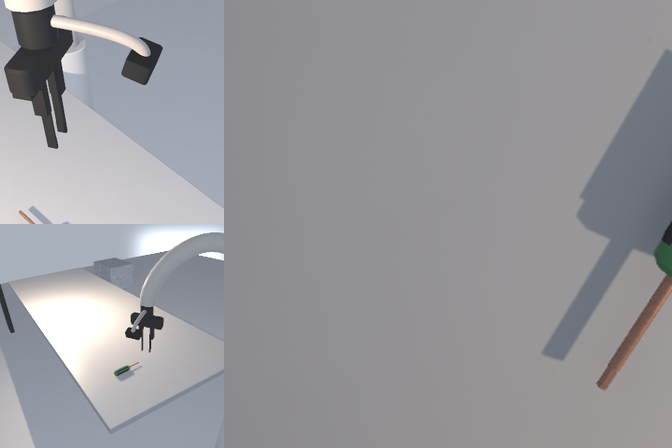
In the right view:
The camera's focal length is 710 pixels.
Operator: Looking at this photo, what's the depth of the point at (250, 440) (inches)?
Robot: approximately 12.7 in
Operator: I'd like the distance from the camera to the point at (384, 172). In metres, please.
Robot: approximately 0.274 m
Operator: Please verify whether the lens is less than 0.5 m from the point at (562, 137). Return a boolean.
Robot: true
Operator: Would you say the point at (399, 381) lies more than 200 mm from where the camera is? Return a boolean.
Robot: true
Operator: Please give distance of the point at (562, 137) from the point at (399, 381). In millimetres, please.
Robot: approximately 126 mm
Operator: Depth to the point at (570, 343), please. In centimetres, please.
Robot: approximately 30.0 cm
